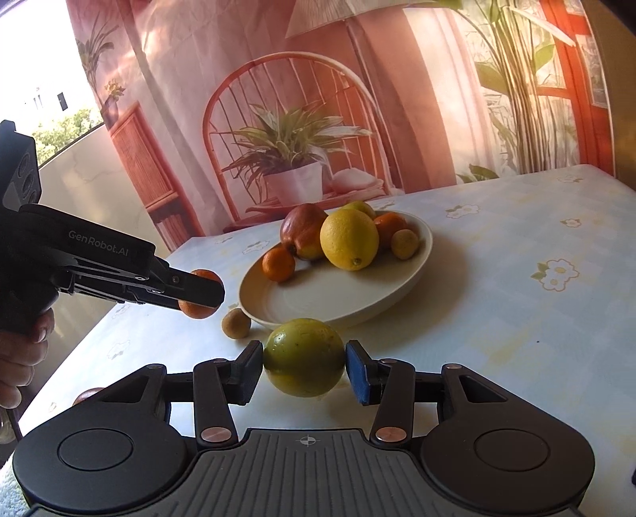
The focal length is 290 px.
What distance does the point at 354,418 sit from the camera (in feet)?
0.525

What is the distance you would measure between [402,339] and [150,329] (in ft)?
1.074

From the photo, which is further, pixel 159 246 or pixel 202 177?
pixel 159 246

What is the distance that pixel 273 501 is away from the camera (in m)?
0.040

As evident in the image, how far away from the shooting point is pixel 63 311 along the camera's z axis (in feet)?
2.816

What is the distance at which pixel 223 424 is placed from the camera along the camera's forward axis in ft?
0.203

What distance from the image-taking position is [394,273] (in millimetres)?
259

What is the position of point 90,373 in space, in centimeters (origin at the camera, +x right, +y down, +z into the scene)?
(-30.3, 13.5, 32.4)

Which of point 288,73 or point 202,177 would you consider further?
point 202,177

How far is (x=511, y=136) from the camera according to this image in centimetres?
40.0

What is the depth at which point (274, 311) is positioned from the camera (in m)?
0.282

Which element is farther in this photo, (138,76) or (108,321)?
(138,76)

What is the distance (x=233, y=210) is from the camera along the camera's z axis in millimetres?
732

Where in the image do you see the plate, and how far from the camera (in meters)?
(318, 294), 0.279 meters

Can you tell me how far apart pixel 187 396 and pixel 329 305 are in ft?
0.606

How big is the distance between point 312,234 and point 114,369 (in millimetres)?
300

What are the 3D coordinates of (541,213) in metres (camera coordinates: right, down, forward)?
(0.264, -0.072, 0.247)

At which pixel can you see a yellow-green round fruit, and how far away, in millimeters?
[304, 358], 129 millimeters

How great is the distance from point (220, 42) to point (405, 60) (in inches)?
14.66

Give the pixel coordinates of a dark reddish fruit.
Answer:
[87, 395]

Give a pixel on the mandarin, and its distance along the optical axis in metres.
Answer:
[201, 312], 0.202 metres

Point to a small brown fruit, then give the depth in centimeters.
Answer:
[235,323], 26.3 centimeters
